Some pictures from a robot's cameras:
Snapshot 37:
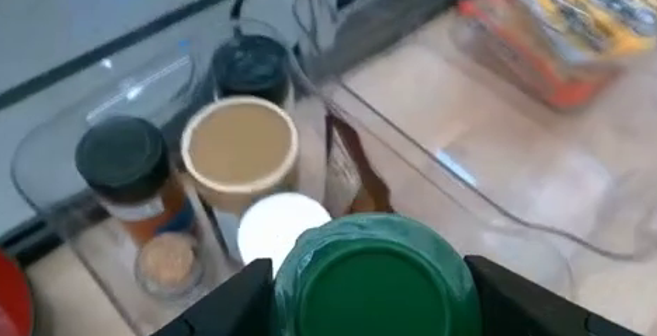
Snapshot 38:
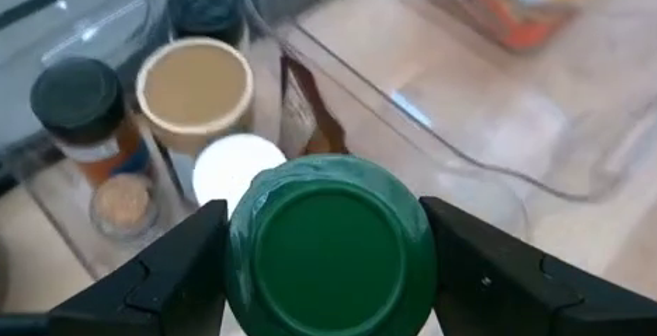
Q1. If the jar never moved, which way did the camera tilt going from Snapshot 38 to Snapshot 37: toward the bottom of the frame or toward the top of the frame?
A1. Toward the top of the frame.

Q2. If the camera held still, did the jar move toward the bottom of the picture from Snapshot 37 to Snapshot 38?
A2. No.

